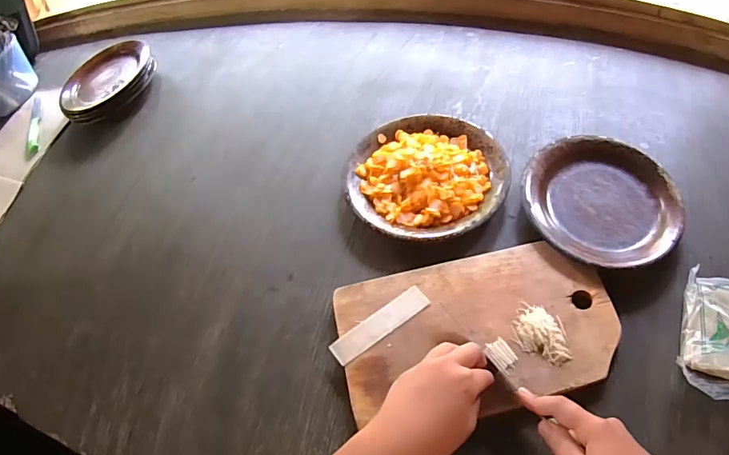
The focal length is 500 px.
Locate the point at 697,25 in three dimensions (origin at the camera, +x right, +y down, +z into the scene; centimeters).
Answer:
(56.8, -36.8, 67.0)

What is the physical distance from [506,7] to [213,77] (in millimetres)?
508

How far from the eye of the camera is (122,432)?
0.450 m

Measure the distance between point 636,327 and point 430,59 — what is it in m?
0.494

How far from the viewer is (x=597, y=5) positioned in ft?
2.341

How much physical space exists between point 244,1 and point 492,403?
867 mm

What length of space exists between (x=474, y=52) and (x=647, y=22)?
1.024 ft

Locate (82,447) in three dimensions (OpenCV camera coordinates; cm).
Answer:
(-32.5, 23.7, 45.0)

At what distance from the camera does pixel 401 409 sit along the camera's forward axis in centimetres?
33.8

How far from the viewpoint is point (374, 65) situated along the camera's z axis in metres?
0.740

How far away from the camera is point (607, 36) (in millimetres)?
706

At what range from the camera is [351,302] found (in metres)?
0.485

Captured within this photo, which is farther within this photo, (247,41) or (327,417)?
(247,41)

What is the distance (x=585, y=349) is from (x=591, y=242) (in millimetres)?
122

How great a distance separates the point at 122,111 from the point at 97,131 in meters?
0.055

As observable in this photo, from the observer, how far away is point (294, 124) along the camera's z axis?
68.5 centimetres

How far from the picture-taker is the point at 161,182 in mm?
660

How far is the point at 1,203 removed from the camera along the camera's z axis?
28.12 inches

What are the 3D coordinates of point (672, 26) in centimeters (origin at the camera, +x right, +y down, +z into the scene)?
(51.3, -35.6, 67.6)
